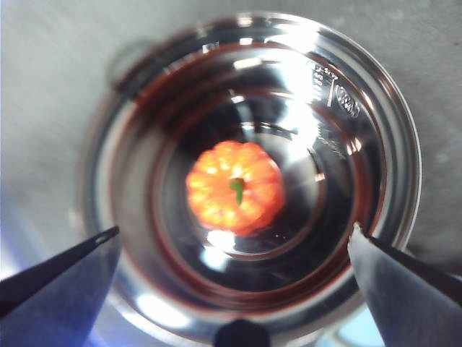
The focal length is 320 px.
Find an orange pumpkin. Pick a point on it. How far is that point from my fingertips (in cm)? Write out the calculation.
Where the fingertips would meet: at (236, 235), depth ≈ 13.4 cm
Orange pumpkin: at (234, 180), depth ≈ 24.5 cm
Ahead = object depth - fingertip depth = 24.5 - 13.4 = 11.1 cm
Right of the fingertips ≈ -0.1 cm
Down from the fingertips ≈ -2.0 cm
Straight-line distance = √(ahead² + right² + down²) = √(11.1² + (-0.1)² + (-2.0)²) = 11.3 cm
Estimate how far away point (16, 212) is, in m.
0.404
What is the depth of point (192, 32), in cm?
25.8
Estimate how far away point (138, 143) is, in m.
0.272
